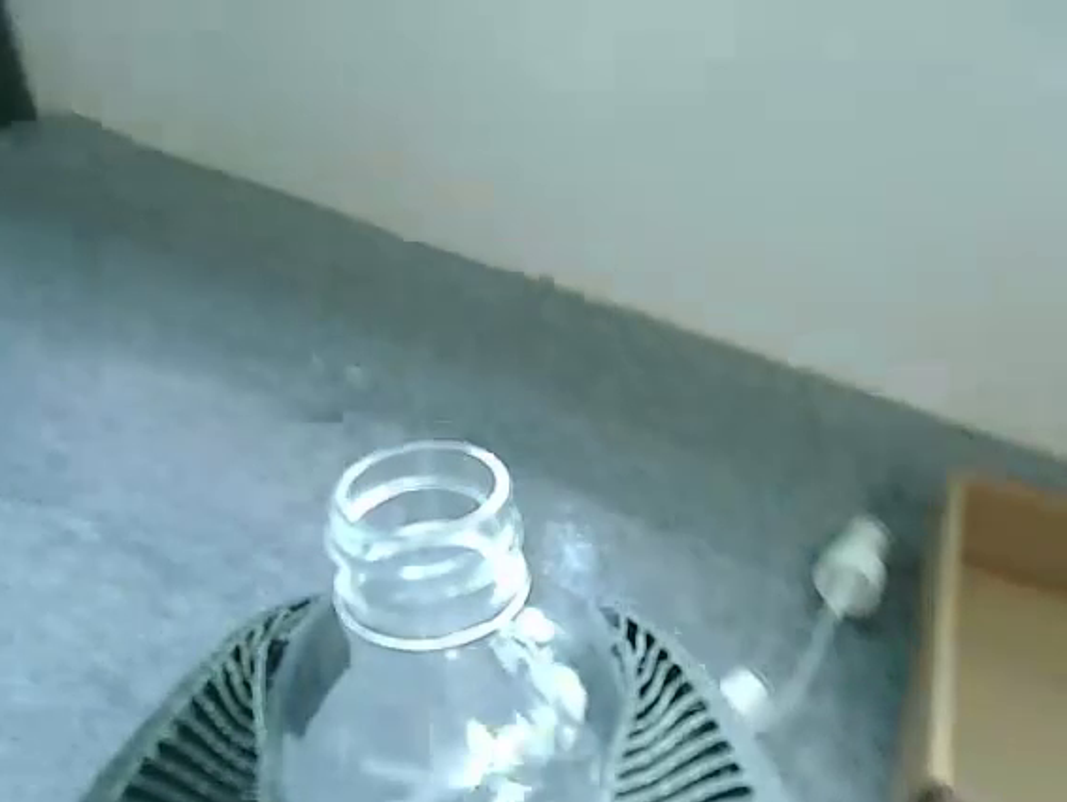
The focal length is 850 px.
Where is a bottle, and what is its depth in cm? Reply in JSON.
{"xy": [445, 697], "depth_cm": 10.8}
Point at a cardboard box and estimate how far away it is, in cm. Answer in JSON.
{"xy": [1011, 665], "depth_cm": 32.4}
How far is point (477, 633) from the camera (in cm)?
10.9
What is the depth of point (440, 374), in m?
0.452
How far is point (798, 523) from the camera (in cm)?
37.9
